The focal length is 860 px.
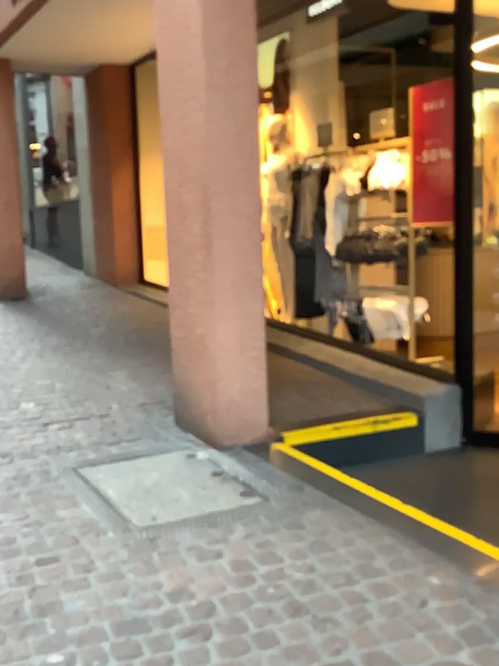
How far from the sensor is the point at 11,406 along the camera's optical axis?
4.55 metres

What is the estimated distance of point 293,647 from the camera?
89.4 inches

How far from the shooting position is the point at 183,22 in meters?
3.85

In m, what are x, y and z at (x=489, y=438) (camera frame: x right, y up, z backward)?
(1.28, -0.56, -4.65)

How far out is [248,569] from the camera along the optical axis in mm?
2731

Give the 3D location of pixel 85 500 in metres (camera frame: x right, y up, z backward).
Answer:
(-0.65, -0.66, -3.33)

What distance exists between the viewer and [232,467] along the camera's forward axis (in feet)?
12.2

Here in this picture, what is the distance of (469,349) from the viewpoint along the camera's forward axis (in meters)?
4.54

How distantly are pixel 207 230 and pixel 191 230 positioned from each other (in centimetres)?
7

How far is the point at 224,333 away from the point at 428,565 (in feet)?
5.04

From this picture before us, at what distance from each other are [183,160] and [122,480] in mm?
1428

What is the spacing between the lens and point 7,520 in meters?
3.12

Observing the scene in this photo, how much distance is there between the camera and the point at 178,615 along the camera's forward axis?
2451 millimetres

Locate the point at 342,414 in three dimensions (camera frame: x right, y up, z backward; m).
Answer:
(0.49, -0.43, -4.59)

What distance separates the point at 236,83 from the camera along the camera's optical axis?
3.77 m

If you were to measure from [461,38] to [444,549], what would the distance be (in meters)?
2.74
